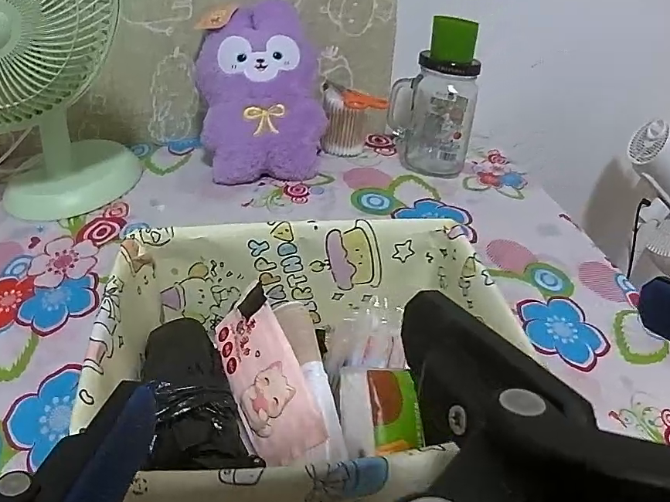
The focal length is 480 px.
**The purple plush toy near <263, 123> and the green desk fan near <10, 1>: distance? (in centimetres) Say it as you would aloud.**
twenty-nine centimetres

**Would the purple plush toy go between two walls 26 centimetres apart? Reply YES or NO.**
YES

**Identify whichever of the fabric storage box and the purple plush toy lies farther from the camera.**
the purple plush toy

